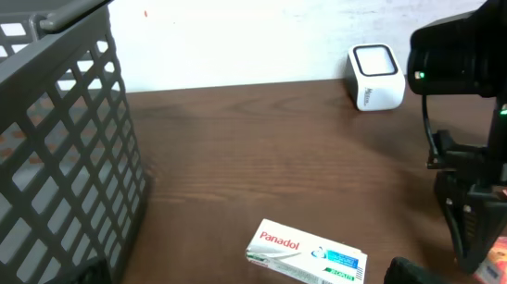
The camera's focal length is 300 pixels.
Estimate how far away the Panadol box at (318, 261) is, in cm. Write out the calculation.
Actual span ≈ 12.7 cm
Opposite edges: (253, 237), (363, 278)
Span in the image = √((363 - 253)² + (278 - 237)²) = 117 px
Depth = focal length · actual span / span in the image = 300 · 12.7 / 117 = 32.6 cm
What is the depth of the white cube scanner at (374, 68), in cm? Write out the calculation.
Actual span ≈ 12.9 cm
Opposite edges: (374, 44), (374, 110)
Span in the image = 110 - 44 = 66 px
Depth = focal length · actual span / span in the image = 300 · 12.9 / 66 = 58.6 cm
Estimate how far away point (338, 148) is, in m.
0.50
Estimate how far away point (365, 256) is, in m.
0.33
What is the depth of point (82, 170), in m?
0.27
